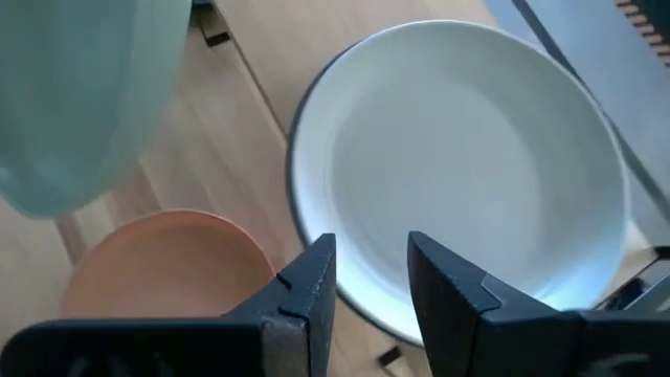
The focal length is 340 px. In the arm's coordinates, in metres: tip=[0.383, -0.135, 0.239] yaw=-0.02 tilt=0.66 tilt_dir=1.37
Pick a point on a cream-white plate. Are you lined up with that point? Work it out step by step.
Cream-white plate: pixel (472, 179)
Spot straight below the gripper: (345, 262)
Error right in the image: about 0.085 m
Error up in the image: about 0.054 m
Image right, in the arm's axes = (cos(yaw), sin(yaw)) = (cos(-0.02), sin(-0.02)) = (1.000, -0.020)
Image up, in the arm's axes = (-sin(yaw), cos(yaw)) = (0.020, 1.000)
Move = error right * image right + error up * image up = 0.085 * (1.000, -0.020) + 0.054 * (0.020, 1.000) = (0.086, 0.052) m
New position = tip + move = (0.383, -0.135) + (0.086, 0.052) = (0.469, -0.083) m
Length of the move = sqrt(0.086^2 + 0.052^2) = 0.100 m
Lined up (within 0.02 m)? 0.100 >= 0.02, so no
